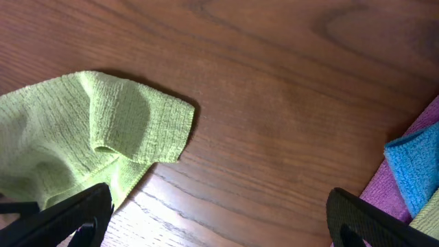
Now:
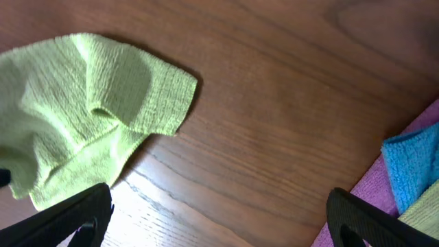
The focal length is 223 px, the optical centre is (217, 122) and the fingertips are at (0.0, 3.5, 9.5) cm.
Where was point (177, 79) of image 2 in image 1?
[175, 109]
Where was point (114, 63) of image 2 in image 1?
[114, 101]
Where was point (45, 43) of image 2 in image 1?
[53, 81]
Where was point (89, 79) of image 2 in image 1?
[92, 118]
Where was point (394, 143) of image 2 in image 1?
[395, 146]
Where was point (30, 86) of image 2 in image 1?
[40, 123]
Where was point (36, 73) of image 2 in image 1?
[44, 110]
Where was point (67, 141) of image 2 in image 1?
[72, 173]
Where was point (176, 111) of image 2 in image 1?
[176, 140]
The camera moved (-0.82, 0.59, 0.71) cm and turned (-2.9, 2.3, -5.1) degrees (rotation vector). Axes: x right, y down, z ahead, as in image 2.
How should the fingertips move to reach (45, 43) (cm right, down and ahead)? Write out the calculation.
Same point in image 1: (53, 81)
Lens distortion: small
Without the rotation = (53, 81) rotated by (2.9, -2.3, 5.1) degrees = (42, 52)
Disparity in y = 52 - 43 = 9 px, too small to triangulate
Estimated depth ≈ 24.0 cm
Right of the camera ≈ -18.7 cm
Down from the camera ≈ -8.6 cm
Offset = (right, down, depth) - fingertips = (-18.7, -8.6, 24.0) - (0.0, 3.5, 9.5) = (-18.7, -12.1, 14.5) cm
Between the fingers? no
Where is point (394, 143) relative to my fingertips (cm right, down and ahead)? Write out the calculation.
Same point in image 1: (395, 146)
Lens distortion: small
Without the rotation = (395, 146) rotated by (2.9, -2.3, 5.1) degrees = (378, 149)
Disparity in x = 378 - 394 = -16 px
Pixels from centre = 378 - 217 = 161 px
Depth = (focal length * move right - pixels from centre * move ahead) / disparity = (223 * (-0.82) - 161 * 0.71) / (-16) = (-182.86 - 114.31) / (-16) = -297.17 / (-16) = 18.6 cm
Right of the camera = (x - centre x) * depth / focal length = (394 - 217) * 18.6 / 223 = 14.8 cm
Down from the camera = (y - centre y) * depth / focal length = (143 - 122) * 18.6 / 223 = 1.8 cm
Offset = (right, down, depth) - fingertips = (14.8, 1.8, 18.6) - (0.0, 3.5, 9.5) = (14.8, -1.7, 9.1) cm
Between the fingers? no
